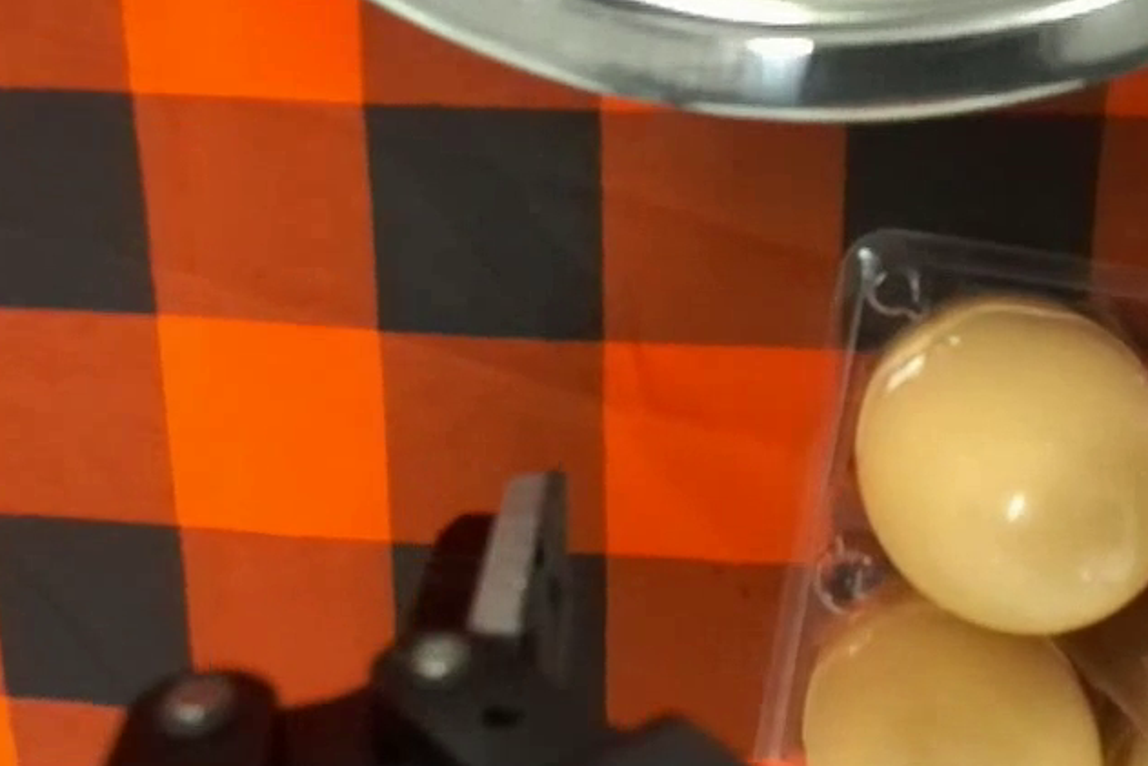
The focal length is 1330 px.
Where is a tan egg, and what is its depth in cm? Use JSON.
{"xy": [1017, 453], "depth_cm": 17.4}
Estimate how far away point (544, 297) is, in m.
0.232
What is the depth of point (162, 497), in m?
0.252
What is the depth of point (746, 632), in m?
0.246
